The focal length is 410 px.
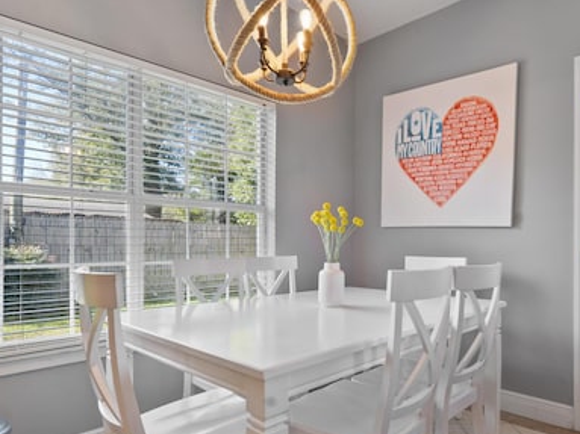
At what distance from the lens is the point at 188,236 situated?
255cm

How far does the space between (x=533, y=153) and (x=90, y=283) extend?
7.79 ft

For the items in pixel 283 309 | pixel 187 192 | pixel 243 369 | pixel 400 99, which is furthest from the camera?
pixel 400 99

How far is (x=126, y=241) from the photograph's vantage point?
234cm

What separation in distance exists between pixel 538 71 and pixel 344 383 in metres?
2.13

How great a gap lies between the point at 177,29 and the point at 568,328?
284cm

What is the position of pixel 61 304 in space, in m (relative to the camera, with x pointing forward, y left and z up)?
(2.12, 1.07, -0.43)

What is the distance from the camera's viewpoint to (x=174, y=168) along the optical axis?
2516 mm

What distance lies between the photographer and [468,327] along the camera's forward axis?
1749 mm

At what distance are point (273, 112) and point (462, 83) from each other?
131 cm

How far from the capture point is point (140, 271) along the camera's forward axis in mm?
2351

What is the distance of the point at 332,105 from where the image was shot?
10.9 ft

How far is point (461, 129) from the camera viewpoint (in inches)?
105

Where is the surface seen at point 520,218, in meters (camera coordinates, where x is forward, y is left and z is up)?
(2.36, -1.43, -0.01)

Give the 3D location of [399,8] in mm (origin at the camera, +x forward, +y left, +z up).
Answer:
(2937, -796, 1477)

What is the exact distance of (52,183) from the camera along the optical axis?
212 cm

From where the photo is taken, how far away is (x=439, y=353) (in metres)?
1.35

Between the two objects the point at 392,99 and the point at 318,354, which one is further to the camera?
the point at 392,99

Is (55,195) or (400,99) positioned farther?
(400,99)

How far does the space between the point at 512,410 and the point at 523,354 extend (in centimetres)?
36

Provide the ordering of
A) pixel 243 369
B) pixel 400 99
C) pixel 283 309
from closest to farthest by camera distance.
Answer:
pixel 243 369 < pixel 283 309 < pixel 400 99

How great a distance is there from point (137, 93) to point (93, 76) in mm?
211

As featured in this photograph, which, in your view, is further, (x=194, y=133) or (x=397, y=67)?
(x=397, y=67)
